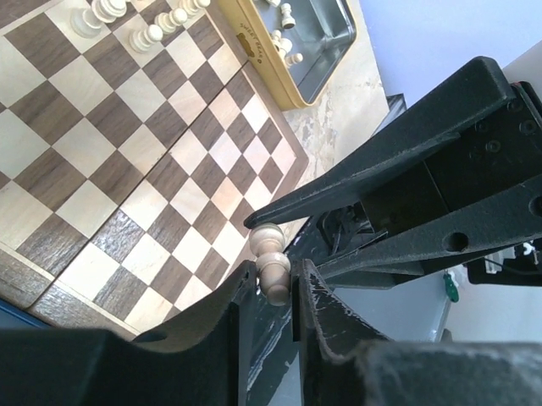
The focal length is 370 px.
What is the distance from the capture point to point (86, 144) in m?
0.259

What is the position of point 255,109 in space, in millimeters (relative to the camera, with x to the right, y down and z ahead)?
(-16, -98, 383)

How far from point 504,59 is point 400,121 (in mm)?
592

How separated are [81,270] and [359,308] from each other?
0.440 metres

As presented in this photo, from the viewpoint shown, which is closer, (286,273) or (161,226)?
(286,273)

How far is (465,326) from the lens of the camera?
7.657 ft

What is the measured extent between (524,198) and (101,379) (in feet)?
0.480

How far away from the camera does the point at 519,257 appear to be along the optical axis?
1.247 meters

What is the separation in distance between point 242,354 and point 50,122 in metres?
0.225

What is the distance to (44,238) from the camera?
0.239 m

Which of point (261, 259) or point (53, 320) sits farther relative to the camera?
point (53, 320)

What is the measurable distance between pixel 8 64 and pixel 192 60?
13.8 cm

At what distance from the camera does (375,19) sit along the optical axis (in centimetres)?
66.4

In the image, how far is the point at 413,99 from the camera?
0.728 meters

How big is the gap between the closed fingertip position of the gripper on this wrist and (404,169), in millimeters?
77

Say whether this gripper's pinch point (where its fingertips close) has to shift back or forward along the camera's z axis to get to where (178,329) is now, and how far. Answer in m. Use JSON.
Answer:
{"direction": "back", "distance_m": 0.071}

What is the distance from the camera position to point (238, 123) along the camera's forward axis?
36.5cm

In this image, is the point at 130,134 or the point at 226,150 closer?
the point at 130,134

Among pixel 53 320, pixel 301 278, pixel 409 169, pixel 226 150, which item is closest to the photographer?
pixel 301 278

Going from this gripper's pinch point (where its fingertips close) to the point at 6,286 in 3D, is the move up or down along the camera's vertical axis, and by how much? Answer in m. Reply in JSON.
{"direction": "down", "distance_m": 0.023}

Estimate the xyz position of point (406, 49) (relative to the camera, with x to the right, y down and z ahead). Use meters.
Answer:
(0.255, -0.290, 0.668)

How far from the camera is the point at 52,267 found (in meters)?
0.242

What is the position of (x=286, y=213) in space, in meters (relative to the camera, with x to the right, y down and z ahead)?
(0.007, 0.005, 0.165)

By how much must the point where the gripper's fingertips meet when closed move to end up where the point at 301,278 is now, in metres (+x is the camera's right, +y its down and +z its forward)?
(0.006, -0.002, -0.030)

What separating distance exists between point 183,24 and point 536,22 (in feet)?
1.804

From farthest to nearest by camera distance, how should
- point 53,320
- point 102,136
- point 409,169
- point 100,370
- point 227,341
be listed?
point 102,136 > point 53,320 > point 409,169 > point 227,341 > point 100,370

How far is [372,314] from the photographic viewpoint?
24.08 inches
